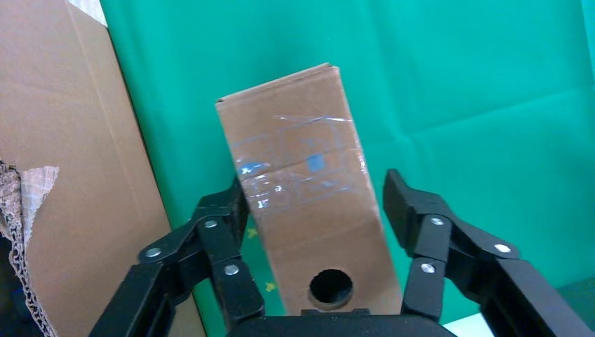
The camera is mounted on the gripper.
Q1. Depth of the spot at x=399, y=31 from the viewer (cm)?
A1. about 37.6 cm

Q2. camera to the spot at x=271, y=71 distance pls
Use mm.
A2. about 375 mm

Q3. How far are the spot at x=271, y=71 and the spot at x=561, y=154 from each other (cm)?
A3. about 41.6 cm

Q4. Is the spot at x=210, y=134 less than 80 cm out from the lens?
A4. yes

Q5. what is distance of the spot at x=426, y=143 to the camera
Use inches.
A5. about 15.7 in

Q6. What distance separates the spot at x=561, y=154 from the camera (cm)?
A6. about 42.2 cm

